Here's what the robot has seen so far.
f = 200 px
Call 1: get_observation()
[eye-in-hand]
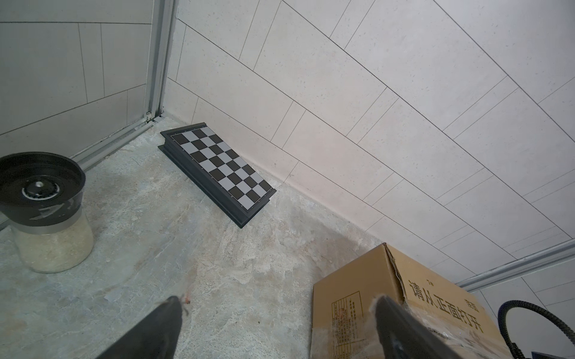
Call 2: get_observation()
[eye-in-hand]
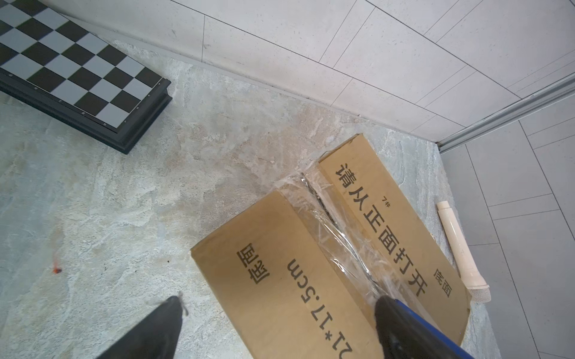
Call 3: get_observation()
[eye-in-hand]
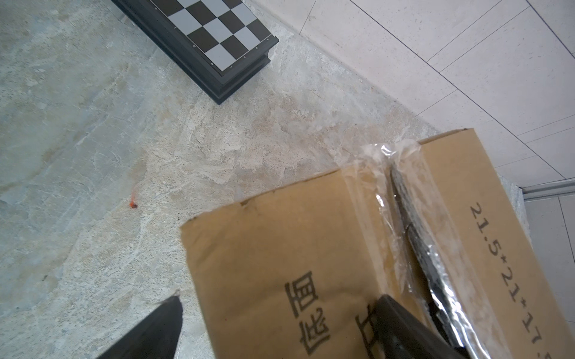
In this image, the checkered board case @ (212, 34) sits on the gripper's left.
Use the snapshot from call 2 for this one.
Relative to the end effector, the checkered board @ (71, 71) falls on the left.
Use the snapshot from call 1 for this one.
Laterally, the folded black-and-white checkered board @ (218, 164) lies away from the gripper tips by 0.128 m to the left.
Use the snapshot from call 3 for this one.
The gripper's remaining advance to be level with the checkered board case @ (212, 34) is 0.250 m.
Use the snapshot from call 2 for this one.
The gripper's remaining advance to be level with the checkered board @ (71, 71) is 0.257 m.
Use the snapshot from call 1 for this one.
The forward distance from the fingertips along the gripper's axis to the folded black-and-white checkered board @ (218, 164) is 0.363 m.
